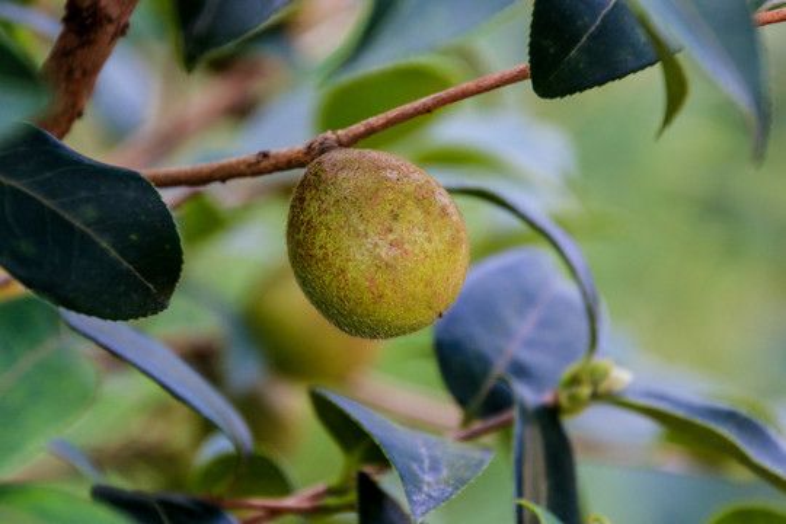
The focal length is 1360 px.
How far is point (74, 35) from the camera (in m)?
0.232
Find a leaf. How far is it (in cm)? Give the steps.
Pixel: (165, 373)
Opposite edges: (61, 312), (252, 437)
Size in the image = sqrt((252 - 61)^2 + (437 - 312)^2) = 228 px
True size: about 4.5 cm
Depth = focal length * true size / size in the image = 1360 * 4.5 / 228 = 26.8 cm
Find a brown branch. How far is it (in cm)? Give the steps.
Pixel: (329, 137)
Opposite edges: (155, 184), (527, 73)
Size in the image = sqrt((527 - 155)^2 + (184 - 73)^2) = 388 px
True size: about 6.5 cm
Depth = focal length * true size / size in the image = 1360 * 6.5 / 388 = 22.8 cm
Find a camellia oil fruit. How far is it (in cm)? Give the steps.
Pixel: (376, 243)
Opposite edges: (316, 159), (433, 320)
Size in the image = sqrt((433 - 316)^2 + (320 - 159)^2) = 199 px
True size: about 3.3 cm
Depth = focal length * true size / size in the image = 1360 * 3.3 / 199 = 22.6 cm
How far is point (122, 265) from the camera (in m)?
0.223
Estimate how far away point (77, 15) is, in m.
0.230
